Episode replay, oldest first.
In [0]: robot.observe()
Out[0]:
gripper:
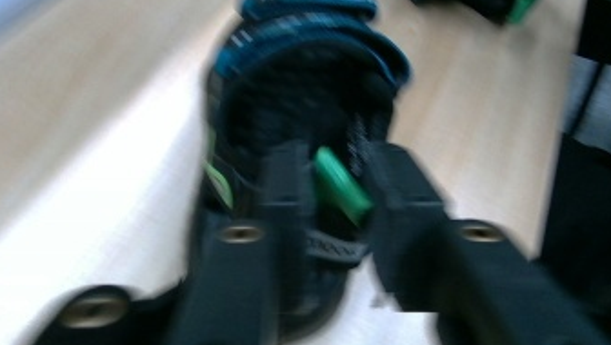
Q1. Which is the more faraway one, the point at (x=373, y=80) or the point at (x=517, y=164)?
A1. The point at (x=517, y=164)

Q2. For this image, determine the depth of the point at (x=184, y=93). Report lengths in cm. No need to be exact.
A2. 22 cm

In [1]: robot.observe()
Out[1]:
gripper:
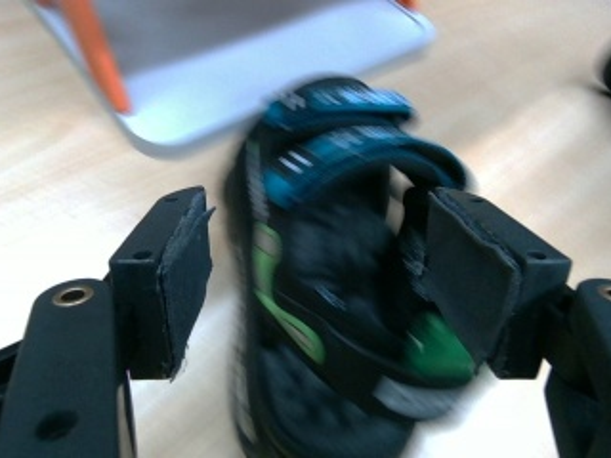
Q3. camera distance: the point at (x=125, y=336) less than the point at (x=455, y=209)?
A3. Yes

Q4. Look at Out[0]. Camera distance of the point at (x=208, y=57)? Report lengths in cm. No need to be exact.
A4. 23 cm

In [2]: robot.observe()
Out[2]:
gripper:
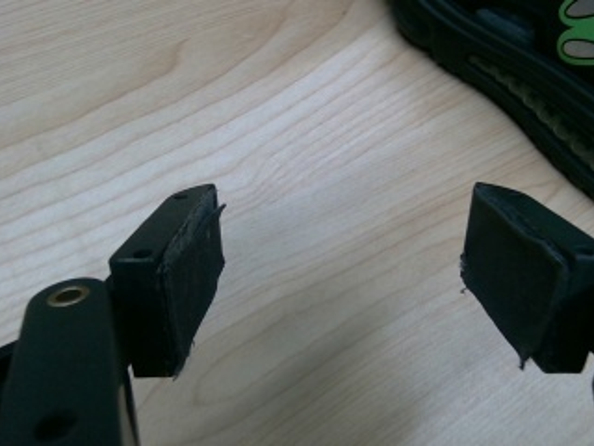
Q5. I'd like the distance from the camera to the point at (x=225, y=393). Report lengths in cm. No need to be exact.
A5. 12 cm

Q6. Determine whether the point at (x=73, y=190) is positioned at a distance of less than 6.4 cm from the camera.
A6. No

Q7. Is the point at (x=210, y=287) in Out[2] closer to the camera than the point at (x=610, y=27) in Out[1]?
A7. Yes

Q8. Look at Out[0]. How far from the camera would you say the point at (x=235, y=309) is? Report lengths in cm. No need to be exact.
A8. 6 cm

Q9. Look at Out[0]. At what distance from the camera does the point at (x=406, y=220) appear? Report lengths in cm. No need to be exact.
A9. 8 cm

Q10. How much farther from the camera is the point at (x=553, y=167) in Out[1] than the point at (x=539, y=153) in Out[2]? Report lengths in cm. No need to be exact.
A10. 12 cm

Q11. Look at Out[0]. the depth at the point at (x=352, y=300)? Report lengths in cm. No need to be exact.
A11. 18 cm

